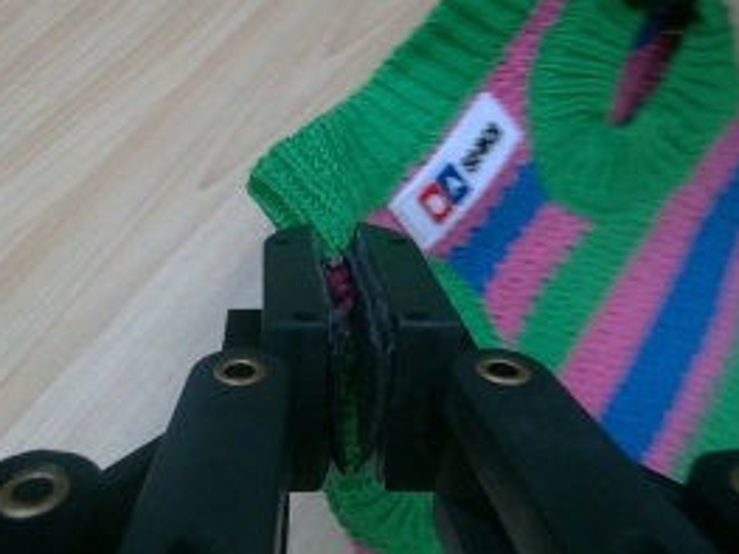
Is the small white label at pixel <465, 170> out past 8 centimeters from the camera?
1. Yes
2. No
1
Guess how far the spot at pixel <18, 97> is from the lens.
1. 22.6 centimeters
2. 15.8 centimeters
1
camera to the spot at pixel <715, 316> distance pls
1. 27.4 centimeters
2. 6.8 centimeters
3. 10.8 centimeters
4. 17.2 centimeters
4
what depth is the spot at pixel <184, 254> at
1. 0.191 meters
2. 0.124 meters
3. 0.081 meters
1
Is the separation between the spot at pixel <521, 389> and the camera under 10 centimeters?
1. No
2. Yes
2
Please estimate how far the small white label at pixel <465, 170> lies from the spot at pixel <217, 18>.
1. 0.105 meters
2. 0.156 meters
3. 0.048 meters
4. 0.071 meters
2
